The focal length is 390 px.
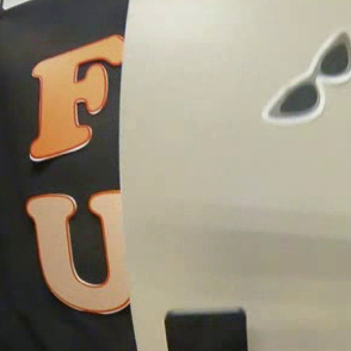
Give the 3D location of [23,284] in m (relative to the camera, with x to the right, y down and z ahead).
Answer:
(-0.374, 0.273, 0.851)

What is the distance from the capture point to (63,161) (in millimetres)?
833

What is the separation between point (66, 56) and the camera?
34.27 inches

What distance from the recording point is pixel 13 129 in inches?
35.54

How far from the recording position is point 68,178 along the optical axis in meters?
0.824

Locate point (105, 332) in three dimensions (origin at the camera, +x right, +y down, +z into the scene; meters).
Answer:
(-0.164, 0.371, 0.768)

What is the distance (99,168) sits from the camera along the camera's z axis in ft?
2.625

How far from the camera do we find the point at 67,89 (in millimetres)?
853

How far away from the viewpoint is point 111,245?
0.772m

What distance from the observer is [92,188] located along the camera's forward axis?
801 millimetres

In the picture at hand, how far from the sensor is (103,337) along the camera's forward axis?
76.9 cm
